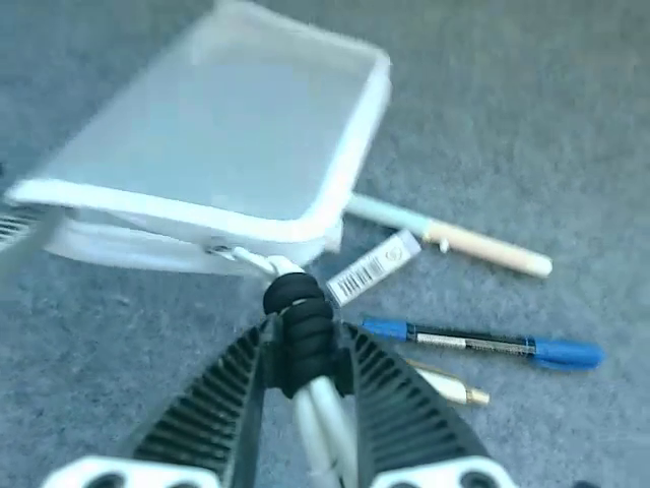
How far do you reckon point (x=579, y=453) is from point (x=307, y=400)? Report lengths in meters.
Looks like 0.214 m.
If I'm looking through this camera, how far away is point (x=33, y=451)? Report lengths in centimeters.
It's about 24.4 cm away.
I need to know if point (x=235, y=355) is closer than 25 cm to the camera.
yes
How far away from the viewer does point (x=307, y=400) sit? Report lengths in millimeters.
That's 119 mm.
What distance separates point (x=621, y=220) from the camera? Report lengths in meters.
0.304 m from the camera.
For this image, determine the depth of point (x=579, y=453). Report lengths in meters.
0.258 m from the camera.
